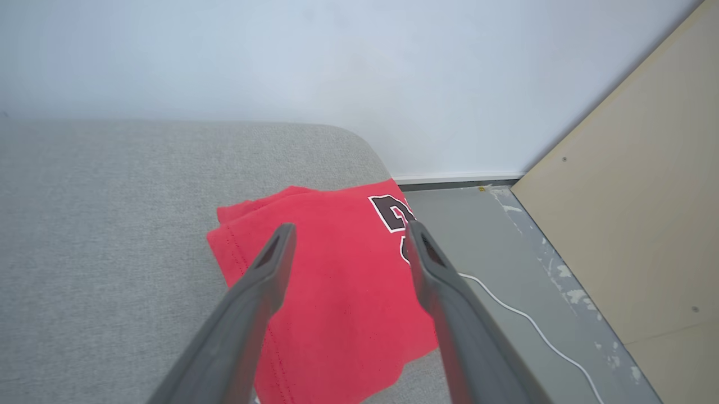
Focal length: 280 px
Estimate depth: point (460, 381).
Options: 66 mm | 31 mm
66 mm
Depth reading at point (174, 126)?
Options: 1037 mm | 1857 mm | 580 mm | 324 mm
324 mm
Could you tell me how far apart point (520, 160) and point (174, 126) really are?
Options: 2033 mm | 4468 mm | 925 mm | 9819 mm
925 mm
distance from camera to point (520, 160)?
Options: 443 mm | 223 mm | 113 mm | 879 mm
879 mm
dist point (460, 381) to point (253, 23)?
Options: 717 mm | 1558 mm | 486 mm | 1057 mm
486 mm
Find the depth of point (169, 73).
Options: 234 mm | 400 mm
400 mm
